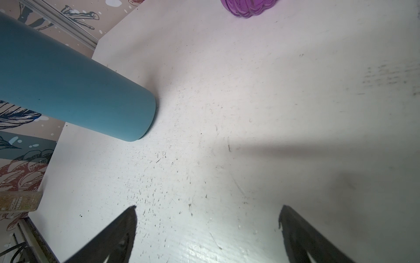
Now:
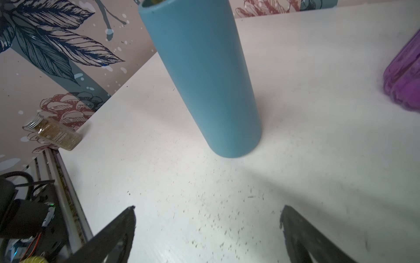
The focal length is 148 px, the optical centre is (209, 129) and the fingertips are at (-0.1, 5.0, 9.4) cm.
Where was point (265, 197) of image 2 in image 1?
[166, 155]
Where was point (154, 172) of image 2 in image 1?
[95, 186]
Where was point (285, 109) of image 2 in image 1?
[172, 71]
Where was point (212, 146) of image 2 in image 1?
[124, 139]
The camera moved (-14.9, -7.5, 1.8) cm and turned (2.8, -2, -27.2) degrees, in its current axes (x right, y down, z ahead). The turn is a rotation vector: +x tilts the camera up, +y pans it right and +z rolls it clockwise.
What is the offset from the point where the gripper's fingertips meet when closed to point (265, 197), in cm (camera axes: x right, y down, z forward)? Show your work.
Match in image 1: (166, 155)
Lens distortion: small
With the camera's turn undone = (166, 155) rotated by (-2.8, 2, 27.2) degrees = (162, 141)
Disparity in x = 162 - 265 = -103 px
Pixels from centre = 162 - 209 = -47 px
Depth = (focal length × move right - pixels from centre × move ahead) / disparity = (148 × (-14.9) - (-47) × 1.8) / (-103) = (-2205.2 - (-84.6)) / (-103) = -2120.6 / (-103) = 20.6 cm
Right of the camera ≈ 7.8 cm
Down from the camera ≈ 8.9 cm
Offset = (right, down, depth) - fingertips = (7.8, 8.9, 20.6) - (-0.1, 5.0, 9.4) = (7.9, 3.9, 11.2) cm
Between the fingers? no
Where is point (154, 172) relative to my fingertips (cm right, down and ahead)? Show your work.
Match in image 1: (95, 186)
Lens distortion: small
With the camera's turn undone = (95, 186) rotated by (-2.8, 2, 27.2) degrees = (87, 136)
Disparity in x = 87 - 154 = -67 px
Pixels from centre = 87 - 209 = -122 px
Depth = (focal length × move right - pixels from centre × move ahead) / disparity = (148 × (-14.9) - (-122) × 1.8) / (-67) = (-2205.2 - (-219.6)) / (-67) = -1985.6 / (-67) = 29.6 cm
Right of the camera ≈ -11.0 cm
Down from the camera ≈ 8.2 cm
Offset = (right, down, depth) - fingertips = (-11.0, 8.2, 29.6) - (-0.1, 5.0, 9.4) = (-10.9, 3.2, 20.2) cm
Between the fingers? no
